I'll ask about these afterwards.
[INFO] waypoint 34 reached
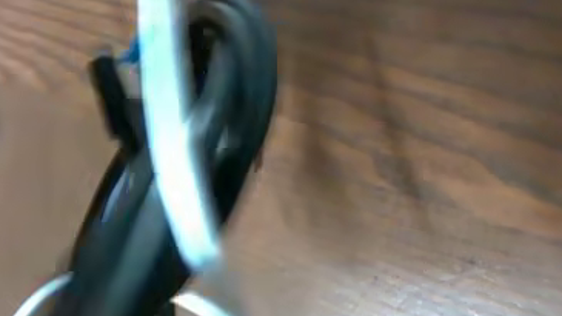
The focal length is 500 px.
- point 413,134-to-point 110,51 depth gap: 11.6 cm
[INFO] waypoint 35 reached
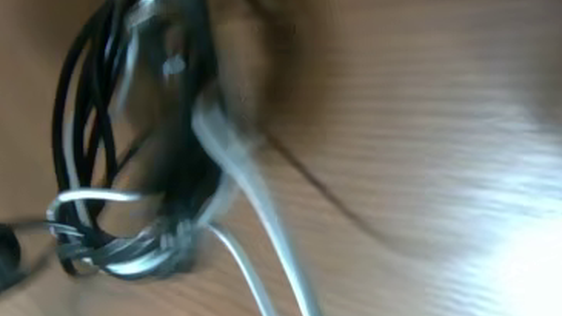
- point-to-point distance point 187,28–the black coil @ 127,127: 6.9 cm
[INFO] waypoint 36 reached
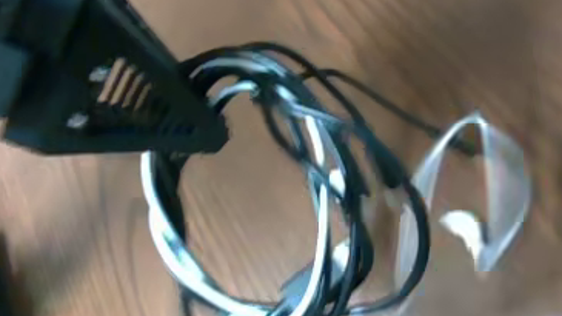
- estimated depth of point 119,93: 21.5 cm
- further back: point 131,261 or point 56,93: point 131,261
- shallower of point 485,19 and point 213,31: point 485,19
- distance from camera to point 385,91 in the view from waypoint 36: 36.0 cm
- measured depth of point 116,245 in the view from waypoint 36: 45.3 cm
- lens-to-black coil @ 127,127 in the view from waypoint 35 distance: 23.5 cm
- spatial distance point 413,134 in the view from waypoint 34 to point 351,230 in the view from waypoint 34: 4.6 cm
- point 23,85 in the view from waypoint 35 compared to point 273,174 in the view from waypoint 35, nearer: point 273,174 in the view from waypoint 35
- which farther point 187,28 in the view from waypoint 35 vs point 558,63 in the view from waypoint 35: point 187,28 in the view from waypoint 35
